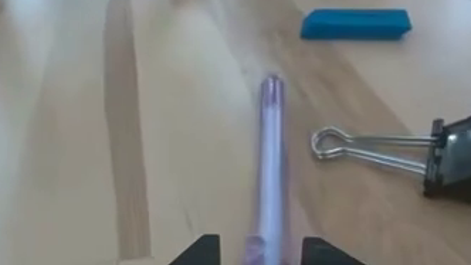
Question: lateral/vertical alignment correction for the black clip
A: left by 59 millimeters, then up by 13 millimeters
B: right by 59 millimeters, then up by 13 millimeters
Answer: B

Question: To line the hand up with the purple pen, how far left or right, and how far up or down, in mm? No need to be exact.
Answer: Right by 5 millimeters, then up by 2 millimeters

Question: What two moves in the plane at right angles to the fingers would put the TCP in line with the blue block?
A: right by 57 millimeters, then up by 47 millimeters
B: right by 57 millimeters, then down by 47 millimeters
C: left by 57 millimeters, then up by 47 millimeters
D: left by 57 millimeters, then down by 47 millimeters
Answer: A

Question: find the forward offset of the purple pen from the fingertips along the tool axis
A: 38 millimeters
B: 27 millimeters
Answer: A

